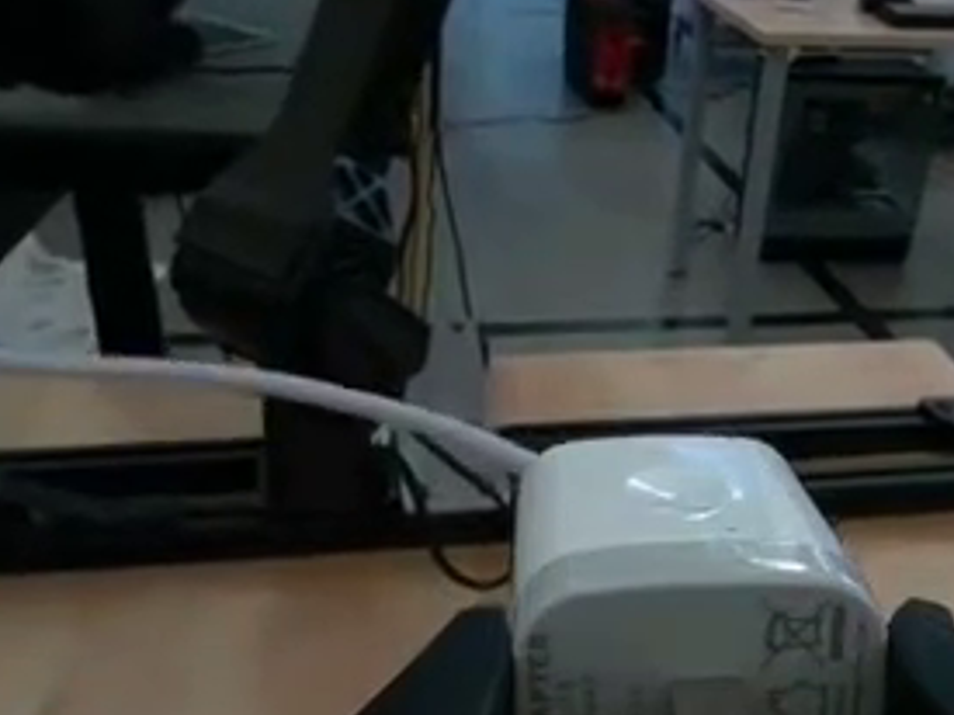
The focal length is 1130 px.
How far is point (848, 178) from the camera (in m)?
3.06
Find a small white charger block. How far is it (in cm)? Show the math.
Position in the image: (692, 581)
Endpoints: (518, 666), (882, 666)
Span in pixels = 882 - 518 = 364 px
True span ≈ 2.9 cm
Distance = focal length * true span / span in pixels = 1130 * 2.9 / 364 = 9.0 cm
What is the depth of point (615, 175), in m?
3.58
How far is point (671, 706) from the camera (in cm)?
9.2
